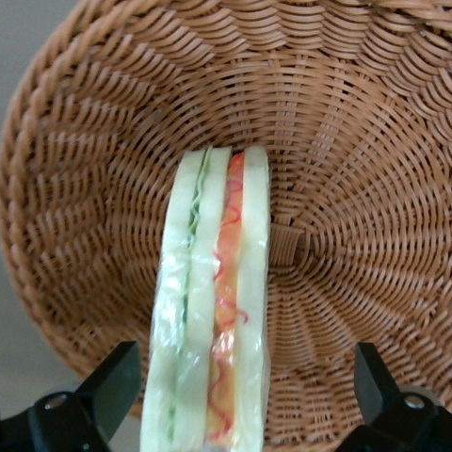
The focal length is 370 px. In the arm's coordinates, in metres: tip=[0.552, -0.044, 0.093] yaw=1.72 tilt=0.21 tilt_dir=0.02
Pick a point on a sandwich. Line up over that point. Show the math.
Sandwich: at (214, 301)
Going straight down, the gripper lands at: (250, 347)
Gap right in the picture ≈ -0.015 m
Gap up in the picture ≈ 0.021 m
Picture right, in the arm's axes = (cos(yaw), sin(yaw)) = (cos(1.72), sin(1.72)) = (-0.149, 0.989)
Picture up, in the arm's axes = (-sin(yaw), cos(yaw)) = (-0.989, -0.149)
Move = gap right × picture right + gap up × picture up = -0.015 × (-0.149, 0.989) + 0.021 × (-0.989, -0.149) = (-0.019, -0.018) m
New position = tip + move = (0.552, -0.044) + (-0.019, -0.018) = (0.533, -0.062) m
Distance to move = √((-0.019)² + (-0.018)²) = 0.026 m
Lined up already (within 0.02 m)? 0.026 ≥ 0.02, so no
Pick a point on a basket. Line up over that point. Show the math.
Basket: at (396, 189)
Going straight down, the gripper lands at: (250, 347)
Gap right in the picture ≈ 0.083 m
Gap up in the picture ≈ 0.051 m
Picture right, in the arm's axes = (cos(yaw), sin(yaw)) = (cos(1.72), sin(1.72)) = (-0.149, 0.989)
Picture up, in the arm's axes = (-sin(yaw), cos(yaw)) = (-0.989, -0.149)
Move = gap right × picture right + gap up × picture up = 0.083 × (-0.149, 0.989) + 0.051 × (-0.989, -0.149) = (-0.063, 0.074) m
New position = tip + move = (0.552, -0.044) + (-0.063, 0.074) = (0.489, 0.030) m
Distance to move = √((-0.063)² + 0.074²) = 0.097 m
Lined up already (within 0.02 m)? 0.097 ≥ 0.02, so no
